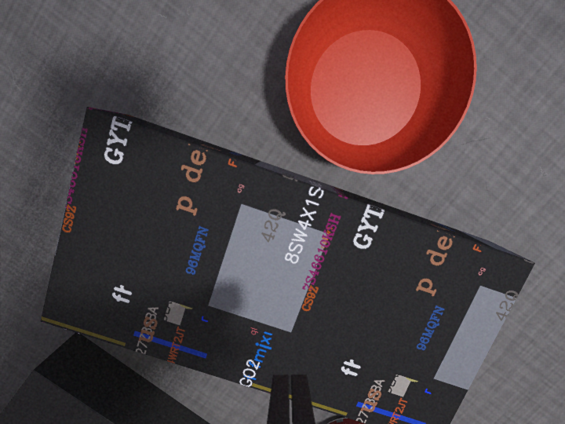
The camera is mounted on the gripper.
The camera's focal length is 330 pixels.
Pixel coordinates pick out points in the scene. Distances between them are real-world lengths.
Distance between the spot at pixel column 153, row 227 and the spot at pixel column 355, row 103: 136 millimeters
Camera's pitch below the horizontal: 79°
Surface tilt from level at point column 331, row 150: 62°
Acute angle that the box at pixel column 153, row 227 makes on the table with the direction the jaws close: 20°
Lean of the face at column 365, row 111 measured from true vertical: 90°
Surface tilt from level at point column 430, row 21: 68°
